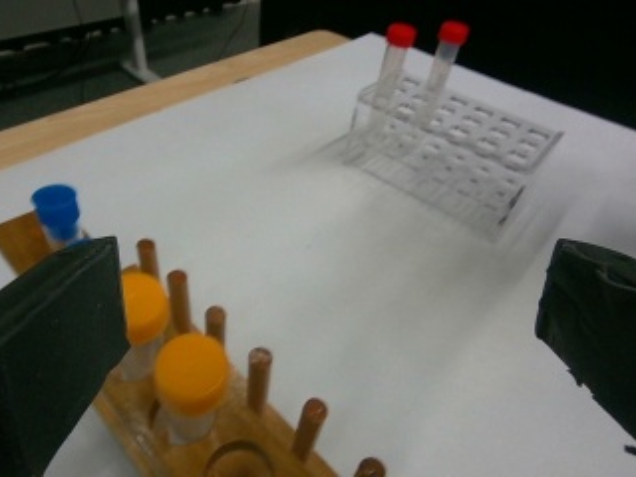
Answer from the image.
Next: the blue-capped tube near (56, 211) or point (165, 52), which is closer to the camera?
blue-capped tube near (56, 211)
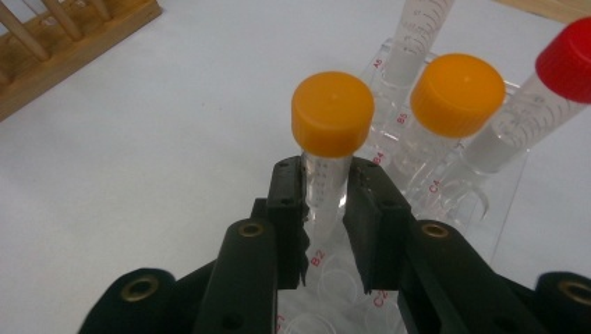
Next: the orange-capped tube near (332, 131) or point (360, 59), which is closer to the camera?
orange-capped tube near (332, 131)
